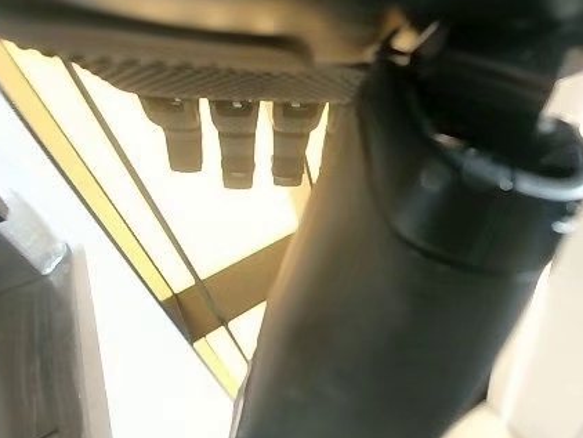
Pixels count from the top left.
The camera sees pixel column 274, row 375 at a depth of 7.7 cm.
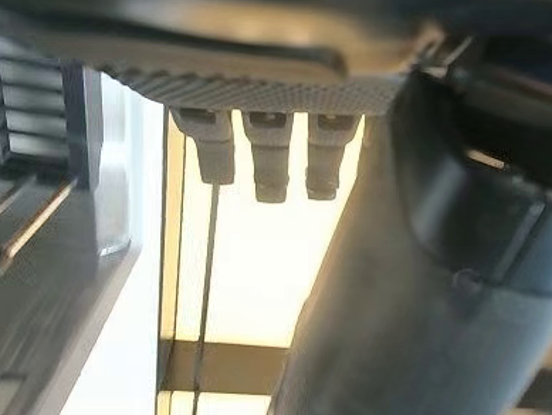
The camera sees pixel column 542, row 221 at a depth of 4.7 cm.
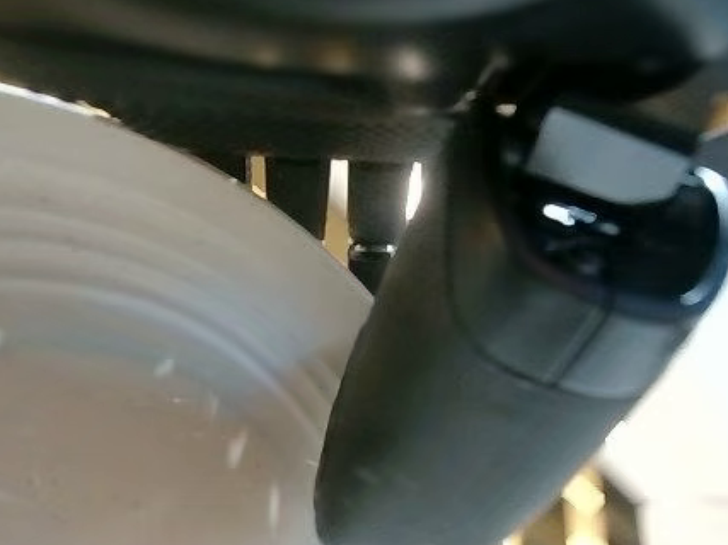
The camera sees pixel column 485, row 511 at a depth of 7.2 cm.
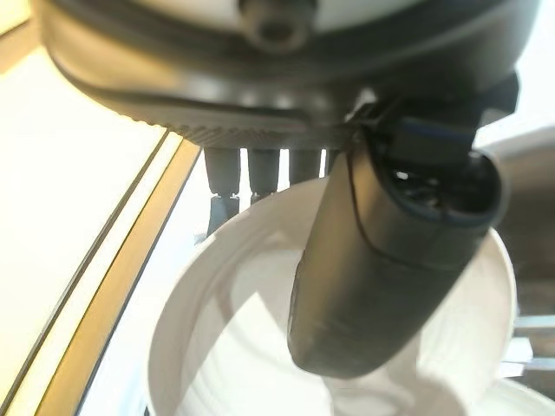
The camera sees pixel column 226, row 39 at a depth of 4.4 cm.
